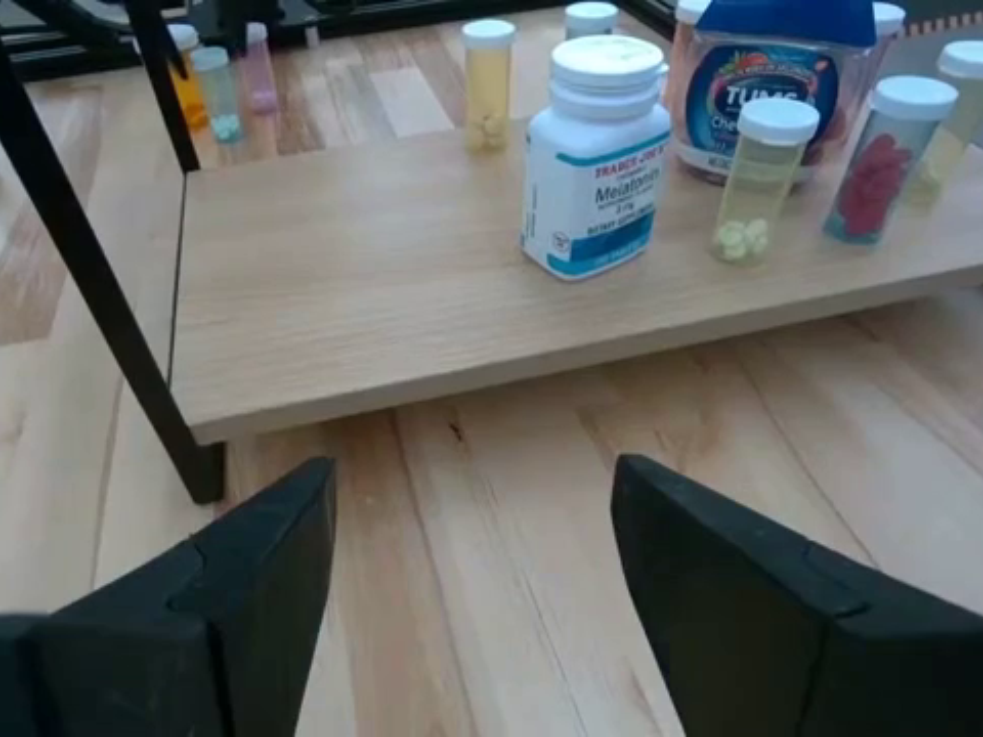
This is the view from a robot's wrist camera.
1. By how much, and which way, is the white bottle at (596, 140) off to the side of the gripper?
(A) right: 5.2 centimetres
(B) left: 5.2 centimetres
(A) right: 5.2 centimetres
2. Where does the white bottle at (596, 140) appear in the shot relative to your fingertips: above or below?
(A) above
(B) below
(A) above
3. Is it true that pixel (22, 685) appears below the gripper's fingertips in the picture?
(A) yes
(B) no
(A) yes
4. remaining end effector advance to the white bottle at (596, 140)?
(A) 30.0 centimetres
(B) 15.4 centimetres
(B) 15.4 centimetres
